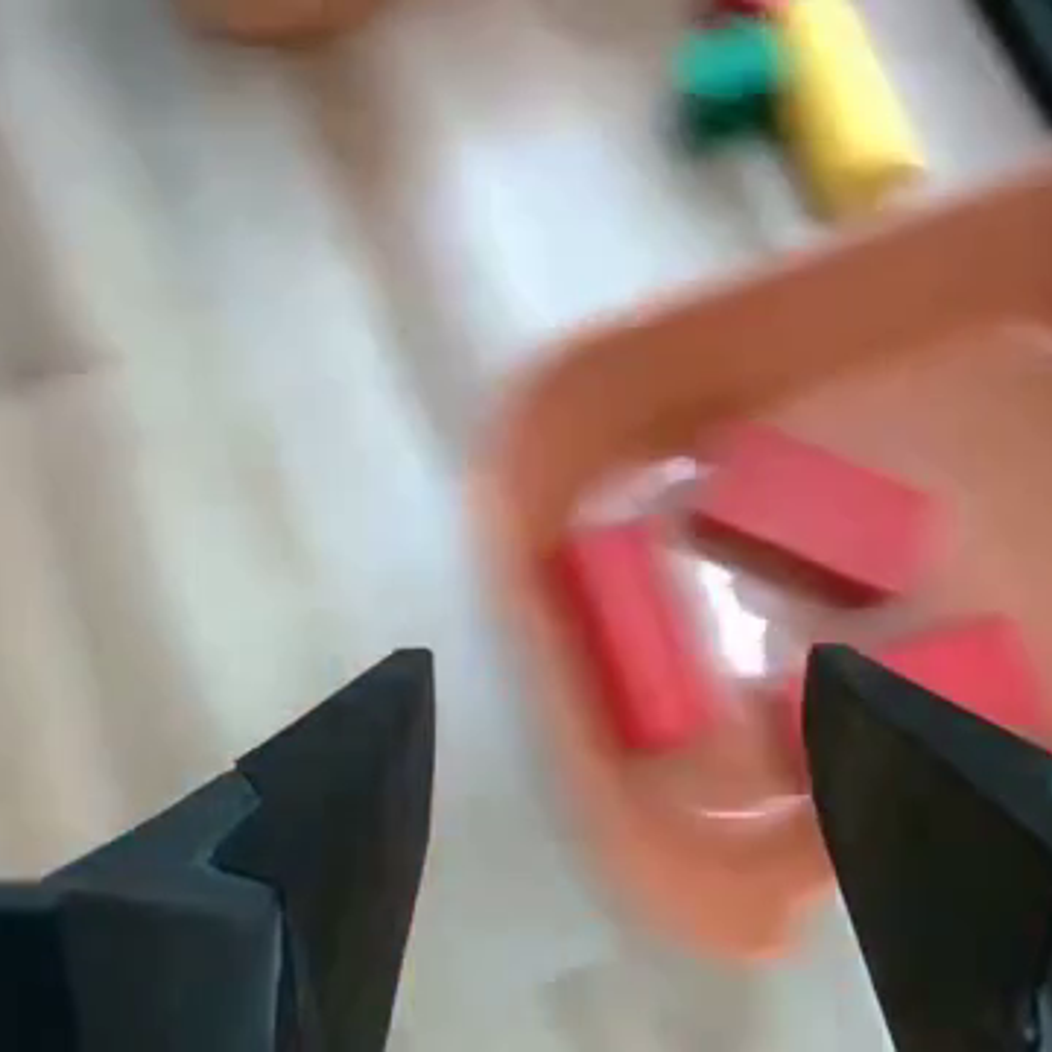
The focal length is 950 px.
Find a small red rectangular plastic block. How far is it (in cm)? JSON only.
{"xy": [790, 498], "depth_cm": 25.3}
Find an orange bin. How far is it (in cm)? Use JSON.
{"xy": [1024, 349], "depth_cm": 28.1}
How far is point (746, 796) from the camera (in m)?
0.264
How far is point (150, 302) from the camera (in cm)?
31.7
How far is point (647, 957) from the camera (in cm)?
26.3
